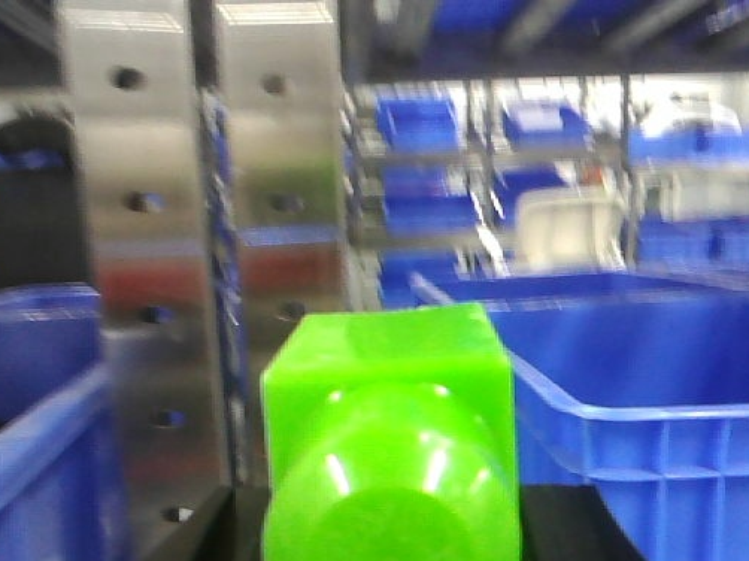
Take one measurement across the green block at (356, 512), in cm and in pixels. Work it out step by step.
True span ≈ 3.0 cm
Opposite edges: (266, 514), (519, 509)
Span in pixels = √((519 - 266)² + (514 - 509)²) = 253 px
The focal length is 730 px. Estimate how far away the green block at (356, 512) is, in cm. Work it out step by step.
Depth = focal length × true span / span in pixels = 730 × 3.0 / 253 = 8.7 cm
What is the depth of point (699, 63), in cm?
108.1
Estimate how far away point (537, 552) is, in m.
0.09
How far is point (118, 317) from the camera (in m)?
0.31
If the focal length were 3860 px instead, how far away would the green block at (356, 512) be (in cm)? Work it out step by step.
Depth = focal length × true span / span in pixels = 3860 × 3.0 / 253 = 45.8 cm
